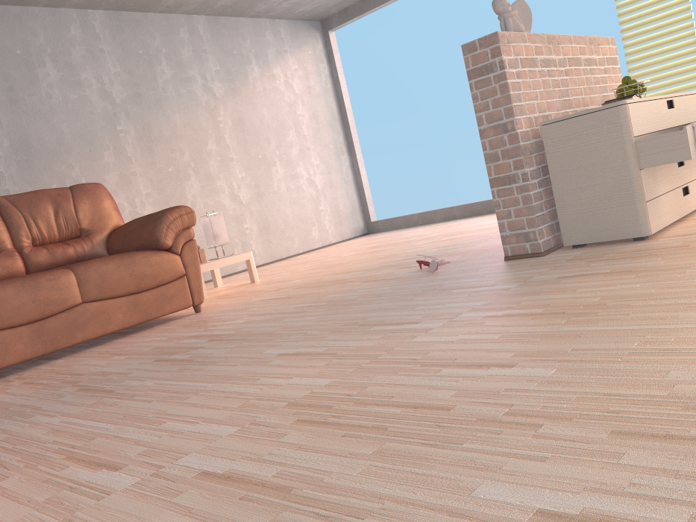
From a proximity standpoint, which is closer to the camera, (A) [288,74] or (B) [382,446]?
(B) [382,446]

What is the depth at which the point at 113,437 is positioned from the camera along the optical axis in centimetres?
174

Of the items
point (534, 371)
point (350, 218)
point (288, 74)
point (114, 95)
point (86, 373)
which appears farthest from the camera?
point (350, 218)

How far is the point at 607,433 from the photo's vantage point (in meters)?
1.09

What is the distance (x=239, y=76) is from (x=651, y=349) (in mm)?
5773

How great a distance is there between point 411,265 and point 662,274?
188 cm

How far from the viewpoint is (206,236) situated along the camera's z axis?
510 centimetres

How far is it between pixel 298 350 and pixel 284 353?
51mm

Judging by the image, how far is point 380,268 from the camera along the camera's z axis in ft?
13.5

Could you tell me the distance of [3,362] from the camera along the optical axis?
3.16m

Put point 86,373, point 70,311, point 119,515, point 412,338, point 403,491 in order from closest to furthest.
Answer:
point 403,491, point 119,515, point 412,338, point 86,373, point 70,311

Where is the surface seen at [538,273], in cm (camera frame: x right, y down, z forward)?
(78, 5, 270)

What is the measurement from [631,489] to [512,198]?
2.36 meters

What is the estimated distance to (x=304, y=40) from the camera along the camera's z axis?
23.9 ft

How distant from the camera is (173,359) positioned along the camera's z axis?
2.65 m

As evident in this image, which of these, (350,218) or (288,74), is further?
(350,218)

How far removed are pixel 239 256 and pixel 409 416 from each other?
3721 mm

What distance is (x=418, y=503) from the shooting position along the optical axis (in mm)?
1002

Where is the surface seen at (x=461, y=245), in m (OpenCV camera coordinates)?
(0.74, -0.10, 4.33)

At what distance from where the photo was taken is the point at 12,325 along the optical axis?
320 centimetres

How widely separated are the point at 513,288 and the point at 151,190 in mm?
4069

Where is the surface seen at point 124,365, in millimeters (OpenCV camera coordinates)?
(-937, 439, 2770)
